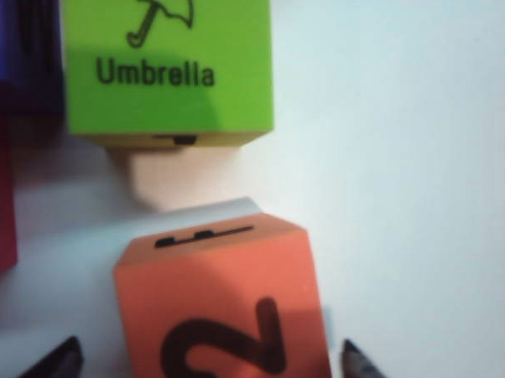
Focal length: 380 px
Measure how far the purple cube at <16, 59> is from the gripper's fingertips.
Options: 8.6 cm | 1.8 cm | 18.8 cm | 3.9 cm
8.6 cm
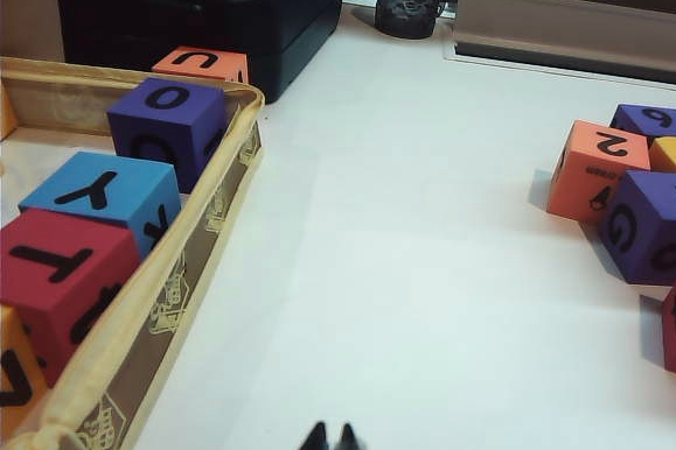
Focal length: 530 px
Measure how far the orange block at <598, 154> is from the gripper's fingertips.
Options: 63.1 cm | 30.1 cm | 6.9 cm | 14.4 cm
30.1 cm
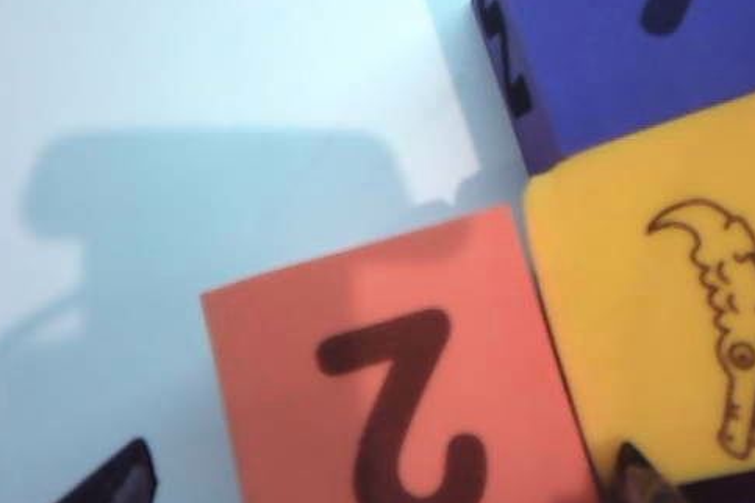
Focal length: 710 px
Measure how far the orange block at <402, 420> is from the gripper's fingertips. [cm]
1.0 cm.
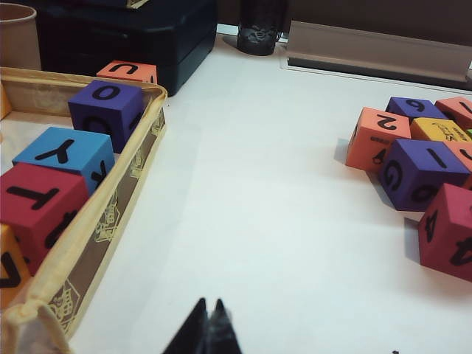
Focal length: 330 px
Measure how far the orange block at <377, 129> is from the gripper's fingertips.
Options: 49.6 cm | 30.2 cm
30.2 cm
